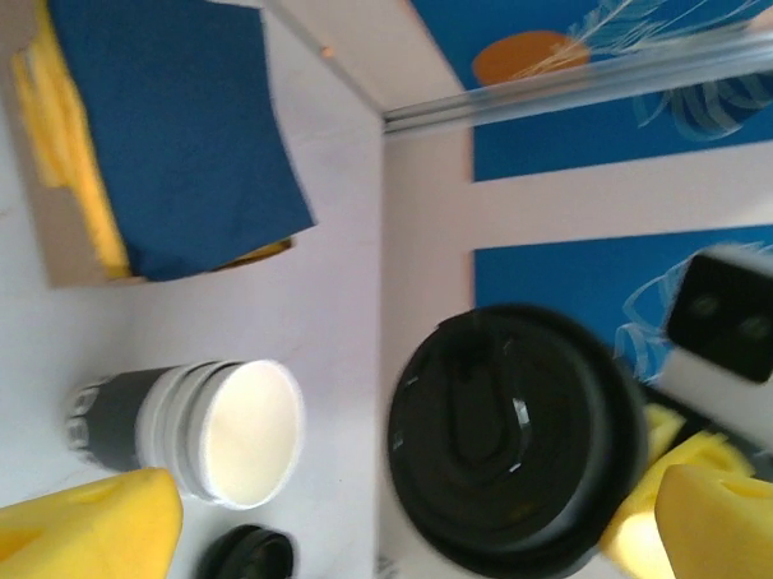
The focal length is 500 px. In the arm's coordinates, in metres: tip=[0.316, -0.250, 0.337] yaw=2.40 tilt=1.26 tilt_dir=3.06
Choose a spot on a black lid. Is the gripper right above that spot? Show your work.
Black lid: at (517, 427)
Going straight down, the gripper lands: left of the image
Gap right in the image: about 0.061 m
Gap up in the image: about 0.008 m
Image right, in the arm's axes = (cos(yaw), sin(yaw)) = (cos(2.40), sin(2.40)) = (-0.737, 0.675)
Image up, in the arm's axes = (-sin(yaw), cos(yaw)) = (-0.675, -0.737)
Move = gap right * image right + gap up * image up = 0.061 * (-0.737, 0.675) + 0.008 * (-0.675, -0.737) = (-0.050, 0.035) m
Target = tip + move = (0.316, -0.250) + (-0.050, 0.035) = (0.266, -0.215) m
Distance to move = sqrt((-0.050)^2 + 0.035^2) = 0.061 m
Lined up (within 0.02 m)? 0.061 >= 0.02, so no
